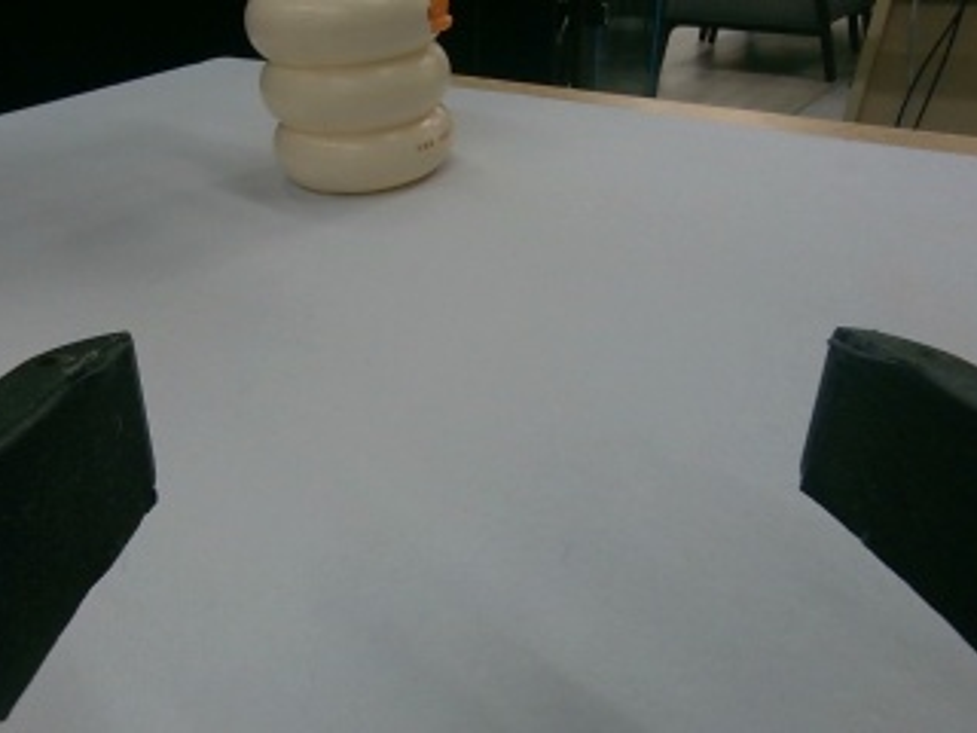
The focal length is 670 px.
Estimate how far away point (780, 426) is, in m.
0.19
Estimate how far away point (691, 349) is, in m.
0.22
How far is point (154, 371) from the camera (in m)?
0.24
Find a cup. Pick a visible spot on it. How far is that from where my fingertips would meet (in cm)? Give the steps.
Where the fingertips would meet: at (482, 404), depth ≈ 11.2 cm
Cup: at (358, 93), depth ≈ 32.6 cm
Ahead = object depth − fingertip depth = 32.6 − 11.2 = 21.4 cm
Right of the fingertips ≈ -4.4 cm
Down from the fingertips ≈ -14.1 cm
Straight-line distance = √(ahead² + right² + down²) = √(21.4² + (-4.4)² + (-14.1)²) = 26.0 cm
